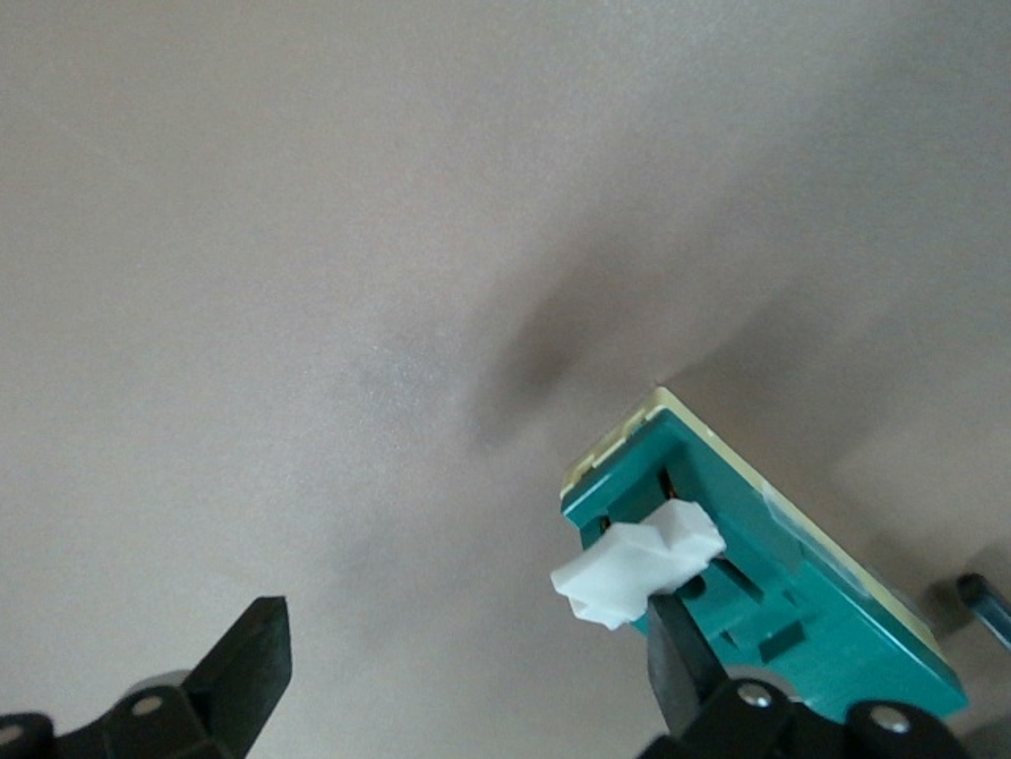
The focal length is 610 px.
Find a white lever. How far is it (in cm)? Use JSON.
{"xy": [640, 570], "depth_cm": 14.1}
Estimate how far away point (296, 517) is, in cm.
22.8
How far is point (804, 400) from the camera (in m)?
0.177
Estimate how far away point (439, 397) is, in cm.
19.9
